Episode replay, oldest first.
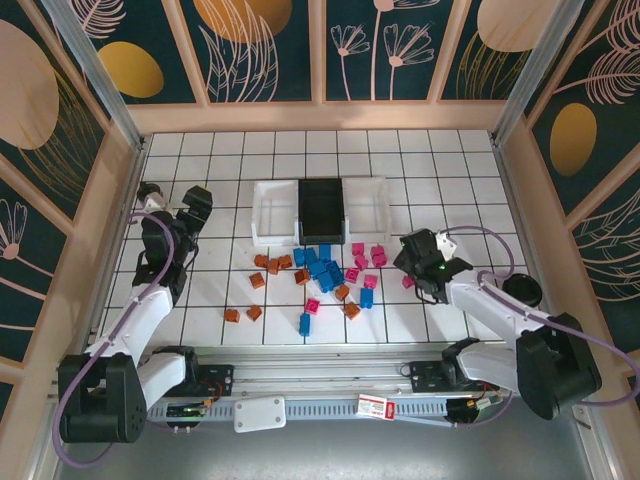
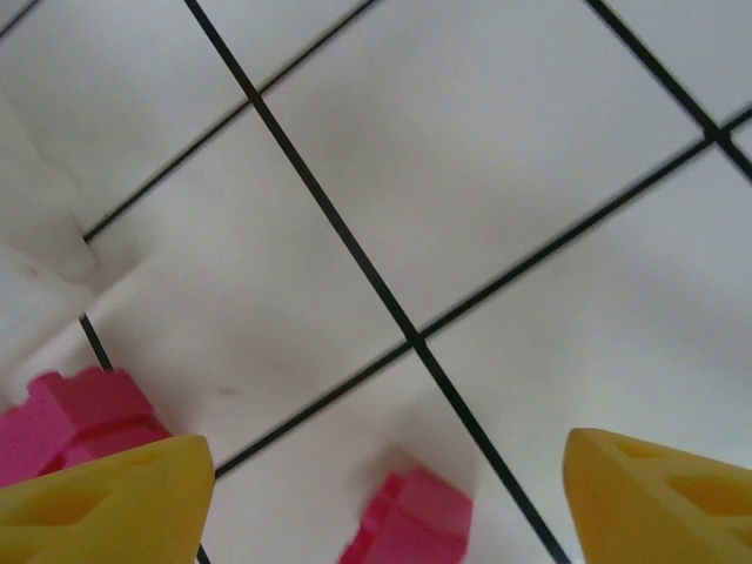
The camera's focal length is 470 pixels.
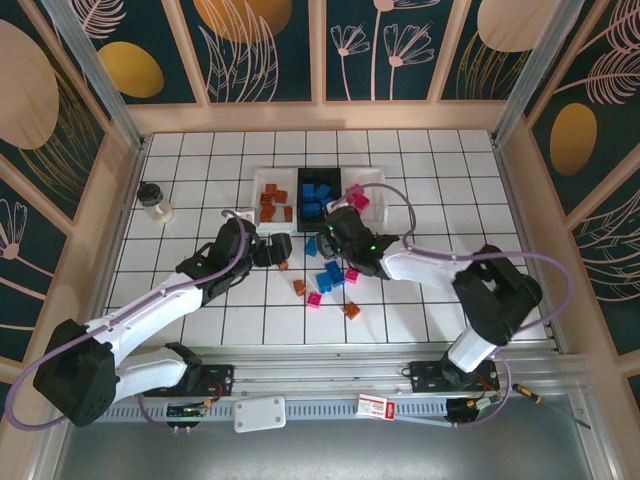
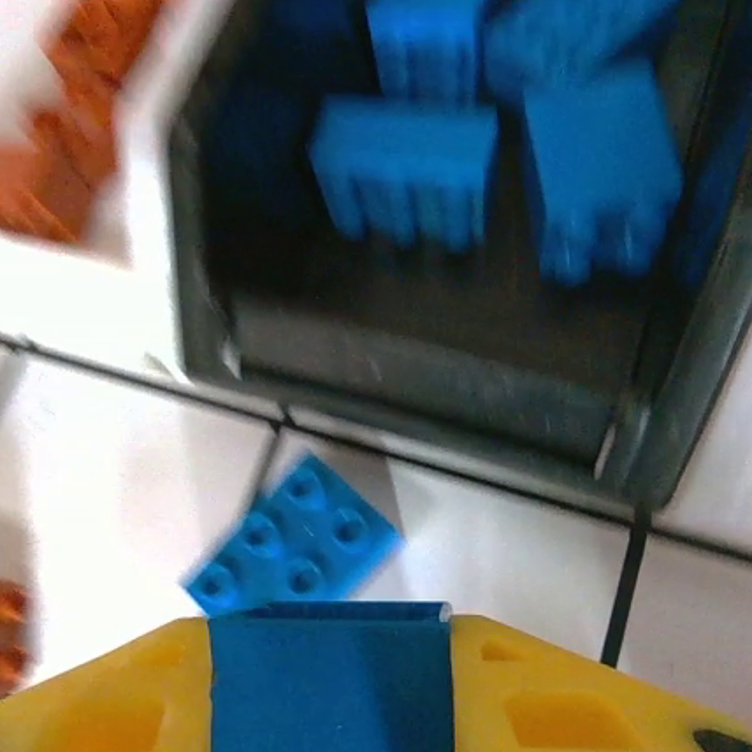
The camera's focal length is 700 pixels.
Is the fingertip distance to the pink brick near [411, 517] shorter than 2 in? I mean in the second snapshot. yes
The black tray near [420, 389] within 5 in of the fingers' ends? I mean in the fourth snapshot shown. yes
